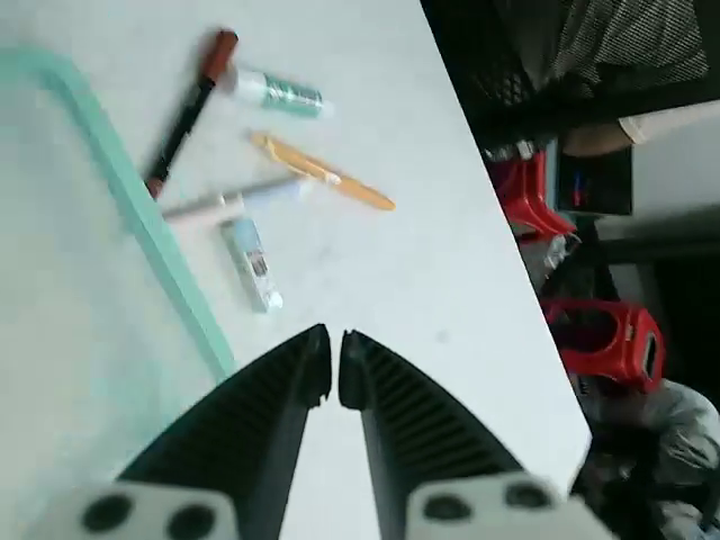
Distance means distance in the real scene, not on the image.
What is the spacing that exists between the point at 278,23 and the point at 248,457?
0.341m

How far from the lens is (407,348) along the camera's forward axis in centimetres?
42.8

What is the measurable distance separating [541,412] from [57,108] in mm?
521

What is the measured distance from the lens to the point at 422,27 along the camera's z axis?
0.459 metres

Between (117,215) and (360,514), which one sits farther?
(360,514)

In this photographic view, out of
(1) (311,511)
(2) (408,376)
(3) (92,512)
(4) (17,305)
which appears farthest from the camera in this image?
(1) (311,511)

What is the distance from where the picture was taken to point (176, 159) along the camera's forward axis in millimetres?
304

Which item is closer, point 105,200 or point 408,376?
point 408,376

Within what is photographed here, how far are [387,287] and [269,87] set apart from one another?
17.7 cm

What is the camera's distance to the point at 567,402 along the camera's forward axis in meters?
0.603

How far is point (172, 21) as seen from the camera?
30.7cm

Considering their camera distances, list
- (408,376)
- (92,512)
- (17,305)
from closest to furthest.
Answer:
1. (92,512)
2. (408,376)
3. (17,305)

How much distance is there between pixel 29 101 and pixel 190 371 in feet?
0.542

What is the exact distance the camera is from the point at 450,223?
47.8cm

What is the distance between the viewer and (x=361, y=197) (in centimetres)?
39.4

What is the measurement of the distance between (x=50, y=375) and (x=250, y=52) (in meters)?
0.231

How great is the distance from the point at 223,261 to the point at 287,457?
0.234m

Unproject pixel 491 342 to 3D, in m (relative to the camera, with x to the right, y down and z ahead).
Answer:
(0.121, 0.073, 0.510)

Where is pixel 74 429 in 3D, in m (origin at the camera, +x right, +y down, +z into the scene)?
(-0.151, 0.081, 0.259)

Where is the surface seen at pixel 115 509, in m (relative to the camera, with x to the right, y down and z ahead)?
(-0.037, 0.034, 0.073)

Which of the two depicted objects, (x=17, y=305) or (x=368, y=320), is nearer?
(x=17, y=305)

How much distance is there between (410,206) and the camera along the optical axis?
44.1cm

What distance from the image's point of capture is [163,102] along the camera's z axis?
0.301 metres
